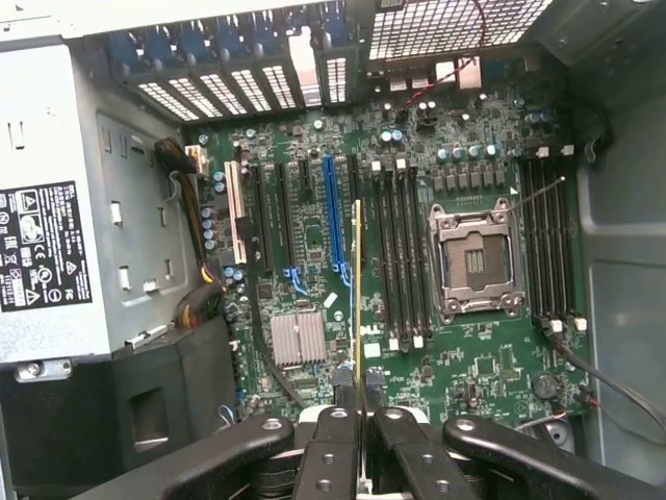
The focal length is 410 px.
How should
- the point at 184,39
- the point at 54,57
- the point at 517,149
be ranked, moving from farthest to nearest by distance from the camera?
the point at 517,149, the point at 184,39, the point at 54,57

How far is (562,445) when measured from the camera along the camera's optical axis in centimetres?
37.1

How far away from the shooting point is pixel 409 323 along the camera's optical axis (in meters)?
0.351

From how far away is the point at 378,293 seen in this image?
0.355 meters

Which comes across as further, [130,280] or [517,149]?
[517,149]

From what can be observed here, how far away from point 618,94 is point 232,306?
33.8 cm

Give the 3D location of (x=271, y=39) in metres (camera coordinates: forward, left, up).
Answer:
(0.236, 0.035, 0.125)

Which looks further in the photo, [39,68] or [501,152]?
[501,152]

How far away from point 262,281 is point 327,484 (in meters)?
0.291

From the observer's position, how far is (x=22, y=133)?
0.692 feet

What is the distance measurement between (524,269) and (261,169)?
0.240 metres

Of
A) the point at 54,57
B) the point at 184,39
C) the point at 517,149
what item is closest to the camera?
the point at 54,57

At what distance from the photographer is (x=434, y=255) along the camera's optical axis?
0.349 m

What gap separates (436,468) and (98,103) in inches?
9.85

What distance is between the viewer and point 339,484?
74 mm

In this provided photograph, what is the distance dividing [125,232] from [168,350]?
75 mm

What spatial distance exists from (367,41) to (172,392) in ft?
0.846

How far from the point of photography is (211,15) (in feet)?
0.660

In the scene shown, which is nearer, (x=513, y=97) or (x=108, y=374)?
(x=108, y=374)

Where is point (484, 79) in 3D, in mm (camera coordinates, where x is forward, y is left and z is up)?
(343, -128, 148)

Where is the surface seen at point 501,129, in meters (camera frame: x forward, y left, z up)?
(0.345, -0.143, 0.106)

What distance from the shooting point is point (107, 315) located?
219mm

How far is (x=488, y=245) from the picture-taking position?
13.64 inches
